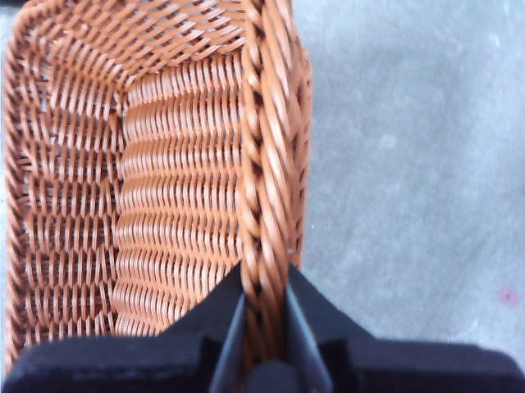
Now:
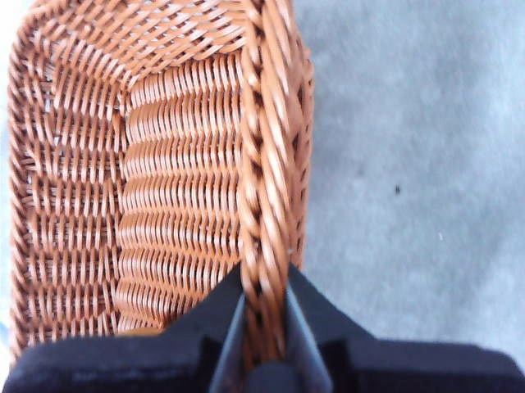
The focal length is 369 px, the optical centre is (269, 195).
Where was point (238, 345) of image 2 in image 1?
on the gripper
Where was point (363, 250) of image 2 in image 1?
hidden
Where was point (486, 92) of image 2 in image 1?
[346, 120]
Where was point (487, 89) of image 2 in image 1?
[347, 118]
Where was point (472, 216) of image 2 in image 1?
[335, 211]
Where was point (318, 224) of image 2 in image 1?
hidden
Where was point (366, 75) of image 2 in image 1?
hidden
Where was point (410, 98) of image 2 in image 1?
hidden
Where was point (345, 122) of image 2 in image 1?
hidden
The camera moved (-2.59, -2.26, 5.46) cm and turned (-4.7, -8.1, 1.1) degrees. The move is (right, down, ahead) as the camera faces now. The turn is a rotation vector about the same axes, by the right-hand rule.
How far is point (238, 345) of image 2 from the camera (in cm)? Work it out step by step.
In image 1: it moves with the camera, so can't triangulate
Depth: about 9.2 cm
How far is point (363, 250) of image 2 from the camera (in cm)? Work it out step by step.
In image 1: hidden, so can't triangulate
Depth: about 22.4 cm
